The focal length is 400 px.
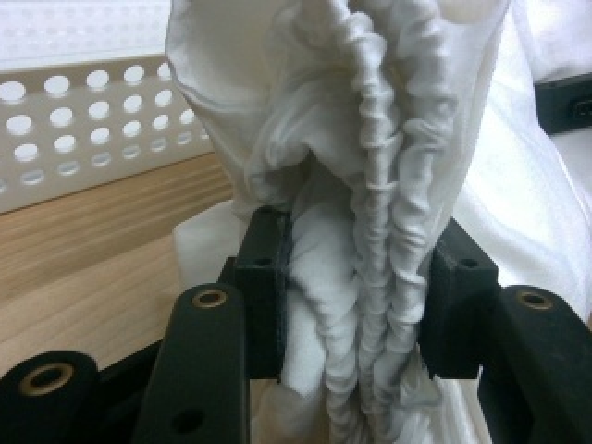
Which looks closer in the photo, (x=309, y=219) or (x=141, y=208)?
(x=309, y=219)

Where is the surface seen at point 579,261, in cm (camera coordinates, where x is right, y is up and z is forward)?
(9.6, -1.3, 13.1)

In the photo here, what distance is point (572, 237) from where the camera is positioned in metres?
0.134

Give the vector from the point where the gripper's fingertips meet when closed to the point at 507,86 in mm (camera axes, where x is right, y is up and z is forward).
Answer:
(63, 57, 28)

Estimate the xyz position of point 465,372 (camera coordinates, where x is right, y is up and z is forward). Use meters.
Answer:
(0.034, -0.030, 0.078)

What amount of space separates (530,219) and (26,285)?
197 millimetres

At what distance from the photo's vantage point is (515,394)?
2.42 inches

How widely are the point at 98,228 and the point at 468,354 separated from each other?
182 mm

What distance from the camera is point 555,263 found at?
118 mm

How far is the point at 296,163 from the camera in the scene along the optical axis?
0.097 meters

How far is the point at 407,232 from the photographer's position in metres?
0.077

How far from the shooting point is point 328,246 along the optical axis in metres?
0.092

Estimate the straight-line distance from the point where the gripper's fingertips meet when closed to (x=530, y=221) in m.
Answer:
0.058

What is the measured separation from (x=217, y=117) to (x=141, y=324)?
0.117 metres

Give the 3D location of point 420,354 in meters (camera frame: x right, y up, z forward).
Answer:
(0.026, -0.028, 0.084)

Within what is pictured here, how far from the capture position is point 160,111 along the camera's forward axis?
19.8 cm

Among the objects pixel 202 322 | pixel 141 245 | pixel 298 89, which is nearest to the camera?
pixel 202 322

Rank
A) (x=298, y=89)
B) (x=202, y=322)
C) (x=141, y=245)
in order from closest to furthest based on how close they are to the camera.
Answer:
1. (x=202, y=322)
2. (x=298, y=89)
3. (x=141, y=245)

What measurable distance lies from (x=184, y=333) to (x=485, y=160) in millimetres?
101

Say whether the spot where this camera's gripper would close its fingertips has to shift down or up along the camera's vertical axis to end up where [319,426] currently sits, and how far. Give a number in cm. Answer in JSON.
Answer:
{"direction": "down", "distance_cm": 3.9}

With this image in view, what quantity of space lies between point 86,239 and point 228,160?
4.77 inches

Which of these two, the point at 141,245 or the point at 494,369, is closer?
the point at 494,369

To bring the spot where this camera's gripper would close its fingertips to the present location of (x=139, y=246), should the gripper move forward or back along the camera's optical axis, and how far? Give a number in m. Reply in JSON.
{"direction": "forward", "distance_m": 0.089}

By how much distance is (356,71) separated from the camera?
7.3 centimetres

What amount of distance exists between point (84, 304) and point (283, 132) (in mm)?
139

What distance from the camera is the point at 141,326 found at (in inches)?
7.08
